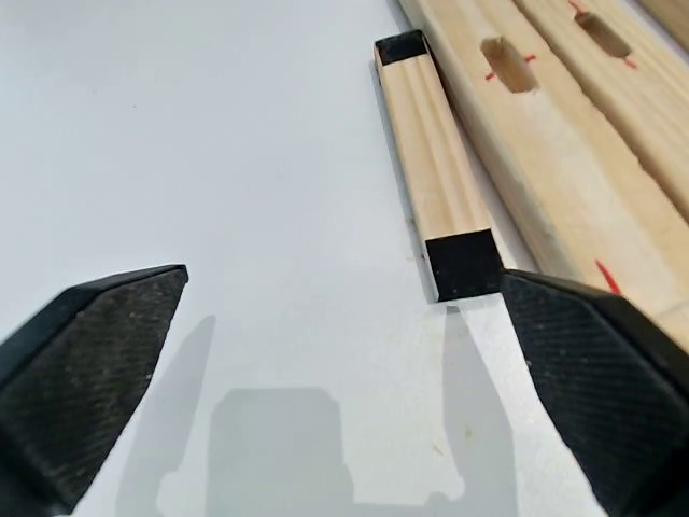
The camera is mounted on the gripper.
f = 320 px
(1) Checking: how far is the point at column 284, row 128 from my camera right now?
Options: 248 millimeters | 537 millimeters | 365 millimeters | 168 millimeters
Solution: 168 millimeters
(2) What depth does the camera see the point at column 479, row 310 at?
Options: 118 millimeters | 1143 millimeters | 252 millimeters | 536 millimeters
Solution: 118 millimeters
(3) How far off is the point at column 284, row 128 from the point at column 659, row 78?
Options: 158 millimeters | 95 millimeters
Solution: 158 millimeters
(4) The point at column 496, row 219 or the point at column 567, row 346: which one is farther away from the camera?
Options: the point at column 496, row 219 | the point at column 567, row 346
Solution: the point at column 496, row 219
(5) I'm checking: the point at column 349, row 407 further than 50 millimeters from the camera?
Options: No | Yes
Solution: Yes
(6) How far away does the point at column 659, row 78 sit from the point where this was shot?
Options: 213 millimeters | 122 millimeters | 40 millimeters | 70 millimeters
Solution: 122 millimeters
